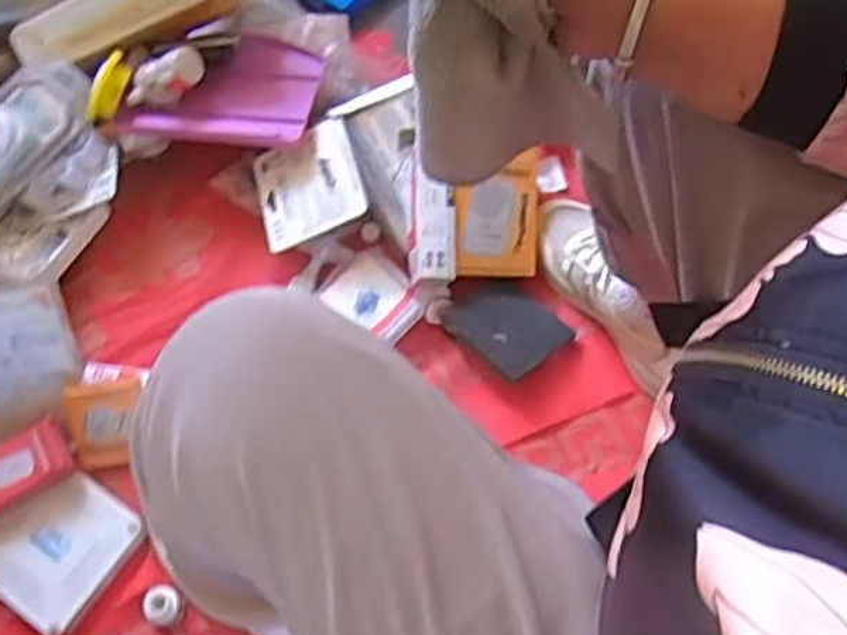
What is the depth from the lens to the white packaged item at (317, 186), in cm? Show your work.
Opposite edges: (313, 126), (342, 227)
Physical size parallel to the image plane ≈ 10.8 cm
Apparent size = sqrt((342 - 313)^2 + (227 - 126)^2) = 105 px
Focal length ≈ 840 px
Depth = focal length * physical size / apparent size = 840 * 10.8 / 105 = 86.4 cm
